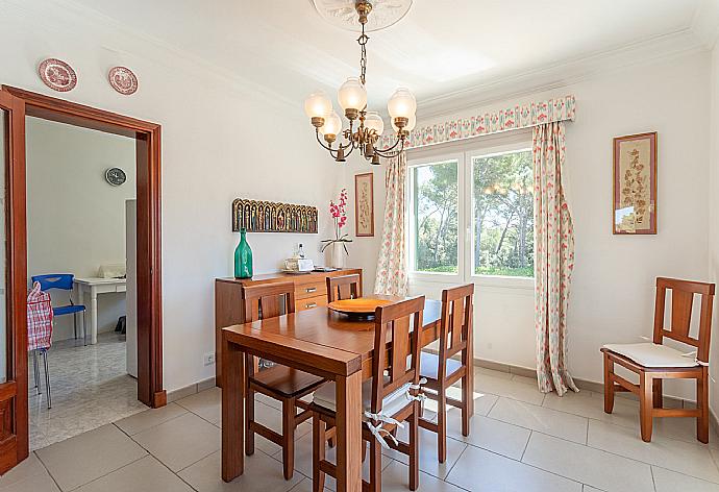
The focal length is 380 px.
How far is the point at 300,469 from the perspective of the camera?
82.4 inches

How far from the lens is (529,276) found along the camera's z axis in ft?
11.4

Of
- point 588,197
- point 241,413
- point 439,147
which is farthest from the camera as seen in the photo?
point 439,147

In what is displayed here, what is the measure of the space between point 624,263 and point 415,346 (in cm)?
211

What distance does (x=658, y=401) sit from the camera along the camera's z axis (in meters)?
2.59

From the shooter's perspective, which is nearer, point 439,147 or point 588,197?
point 588,197

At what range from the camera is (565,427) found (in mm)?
2541

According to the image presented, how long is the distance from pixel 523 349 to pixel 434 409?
1194mm

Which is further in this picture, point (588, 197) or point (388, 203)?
point (388, 203)

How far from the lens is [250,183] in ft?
11.9

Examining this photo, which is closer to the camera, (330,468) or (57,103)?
(330,468)

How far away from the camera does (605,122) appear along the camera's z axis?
3025 mm

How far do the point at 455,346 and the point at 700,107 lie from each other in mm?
2437

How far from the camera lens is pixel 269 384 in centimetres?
207

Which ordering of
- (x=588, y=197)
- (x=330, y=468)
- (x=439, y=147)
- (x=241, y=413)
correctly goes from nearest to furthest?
(x=330, y=468), (x=241, y=413), (x=588, y=197), (x=439, y=147)

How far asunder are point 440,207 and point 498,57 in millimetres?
1519

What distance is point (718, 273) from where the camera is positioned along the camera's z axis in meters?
2.46

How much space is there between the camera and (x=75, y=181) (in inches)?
191

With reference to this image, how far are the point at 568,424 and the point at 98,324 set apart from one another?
18.2 ft

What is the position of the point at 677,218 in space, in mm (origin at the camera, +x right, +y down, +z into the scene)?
(2316, -201, 2752)

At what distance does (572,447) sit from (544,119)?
2.49 meters

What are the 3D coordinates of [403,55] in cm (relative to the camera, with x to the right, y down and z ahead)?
(35, -149, 297)

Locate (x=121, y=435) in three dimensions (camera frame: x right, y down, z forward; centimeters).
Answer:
(-154, 123, 245)
